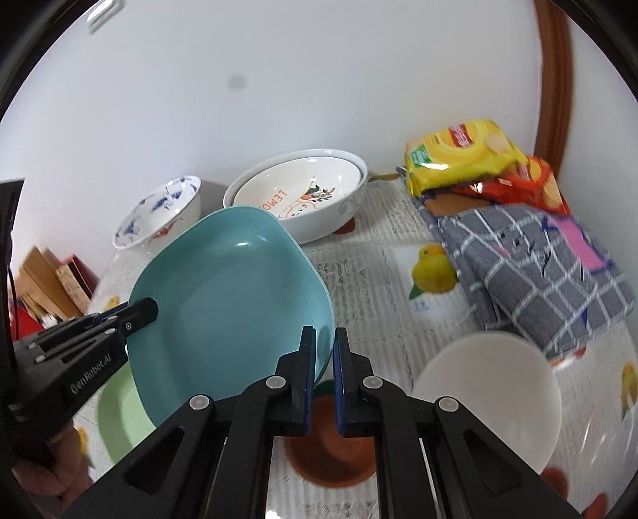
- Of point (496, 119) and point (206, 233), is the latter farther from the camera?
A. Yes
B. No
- B.
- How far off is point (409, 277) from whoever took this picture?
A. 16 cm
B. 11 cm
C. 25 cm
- C.
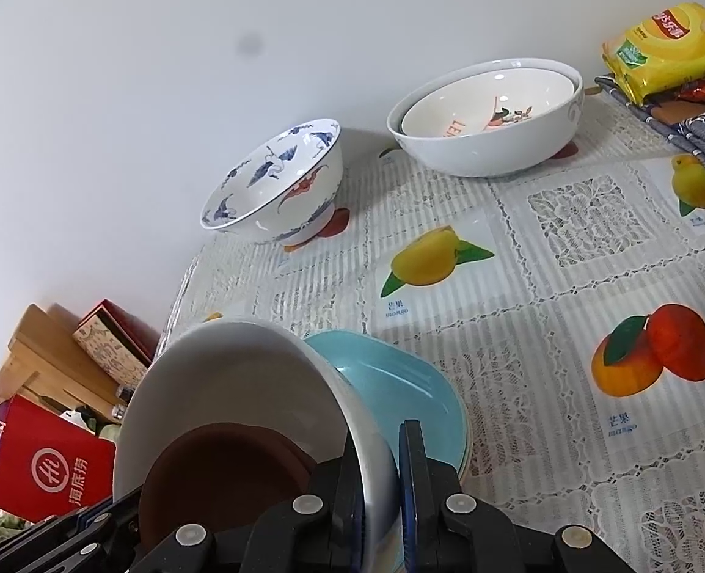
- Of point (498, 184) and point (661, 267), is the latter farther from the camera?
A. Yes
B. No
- B.
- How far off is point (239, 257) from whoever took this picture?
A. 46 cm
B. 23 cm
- A.
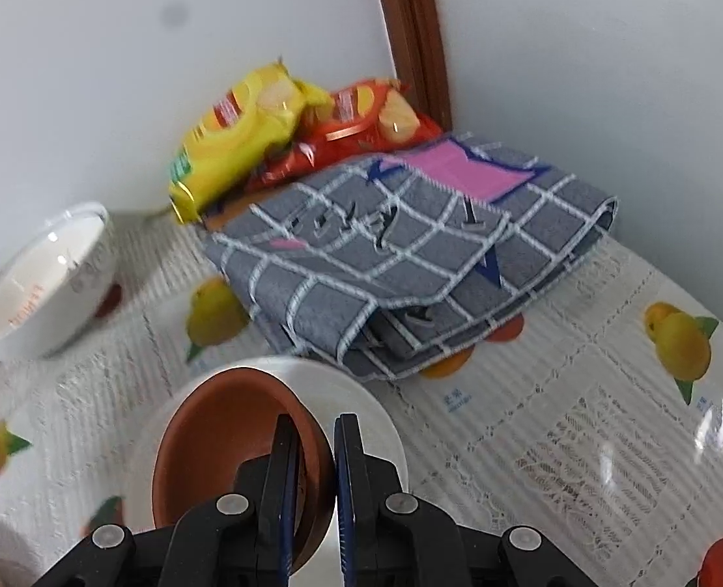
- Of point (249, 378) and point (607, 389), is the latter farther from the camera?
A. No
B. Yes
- B.
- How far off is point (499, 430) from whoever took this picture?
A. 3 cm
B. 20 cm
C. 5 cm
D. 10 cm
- B.
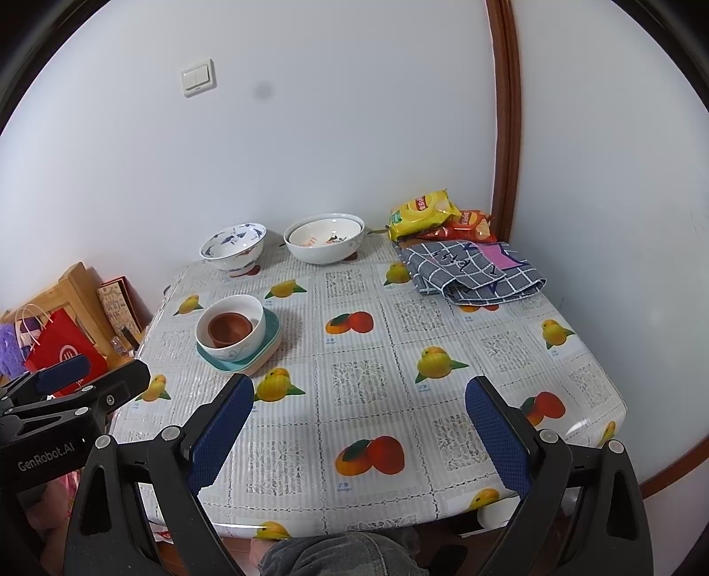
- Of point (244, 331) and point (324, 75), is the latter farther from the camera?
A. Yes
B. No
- A.
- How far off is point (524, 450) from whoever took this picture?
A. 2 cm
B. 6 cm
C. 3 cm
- B.
